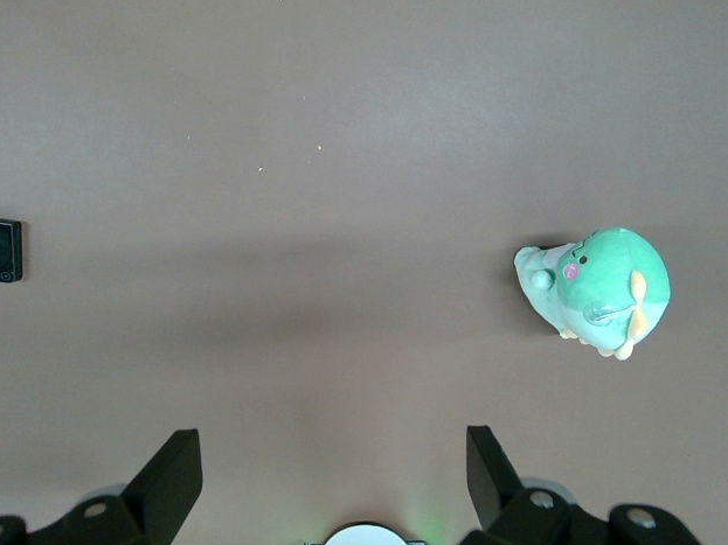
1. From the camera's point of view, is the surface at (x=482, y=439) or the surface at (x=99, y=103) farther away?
surface at (x=99, y=103)
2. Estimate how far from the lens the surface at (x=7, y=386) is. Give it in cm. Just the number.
66.8
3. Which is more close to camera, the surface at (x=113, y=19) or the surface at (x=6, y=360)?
surface at (x=113, y=19)
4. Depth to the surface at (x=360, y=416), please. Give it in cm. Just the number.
66.1
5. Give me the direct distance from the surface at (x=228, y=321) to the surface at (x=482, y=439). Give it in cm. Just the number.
54.5
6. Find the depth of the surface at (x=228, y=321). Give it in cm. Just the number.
63.3
